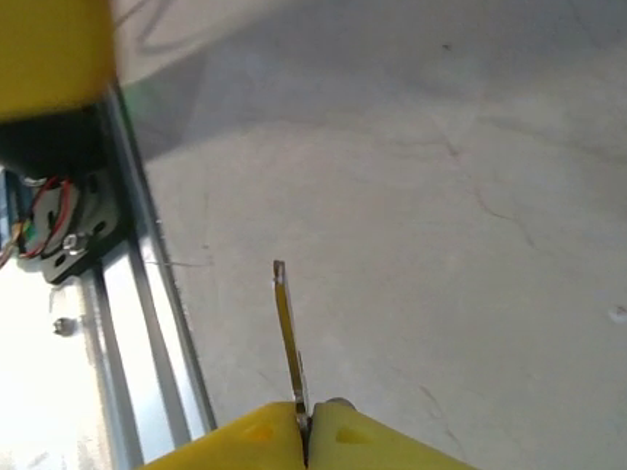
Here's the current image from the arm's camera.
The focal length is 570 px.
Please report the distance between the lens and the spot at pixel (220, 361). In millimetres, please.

Depth: 264 mm.

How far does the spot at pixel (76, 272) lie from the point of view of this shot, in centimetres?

33.9 cm, roughly.

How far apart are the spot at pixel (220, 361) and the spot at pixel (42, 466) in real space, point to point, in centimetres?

Estimated: 12.8 cm.

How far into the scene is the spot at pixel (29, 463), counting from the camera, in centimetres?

About 31.0 cm from the camera.

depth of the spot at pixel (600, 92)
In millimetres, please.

It's 216 mm away.

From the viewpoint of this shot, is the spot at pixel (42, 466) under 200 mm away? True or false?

False.

